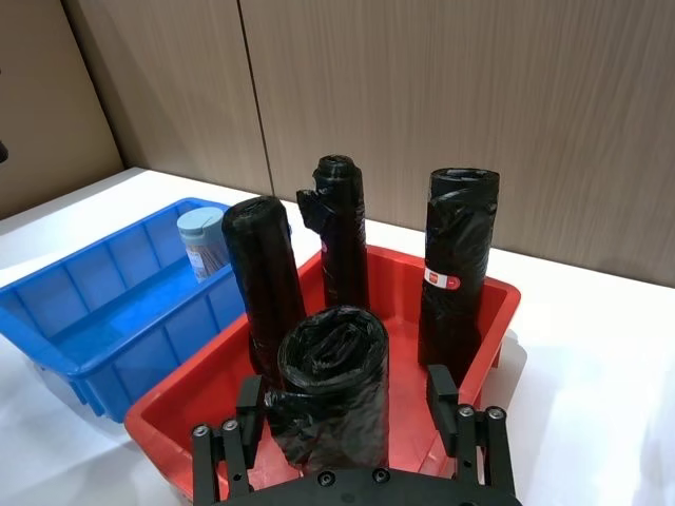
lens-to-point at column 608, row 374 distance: 33.1 cm
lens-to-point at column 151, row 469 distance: 29.5 cm
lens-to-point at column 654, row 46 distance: 33.0 cm
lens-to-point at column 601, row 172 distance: 39.4 cm
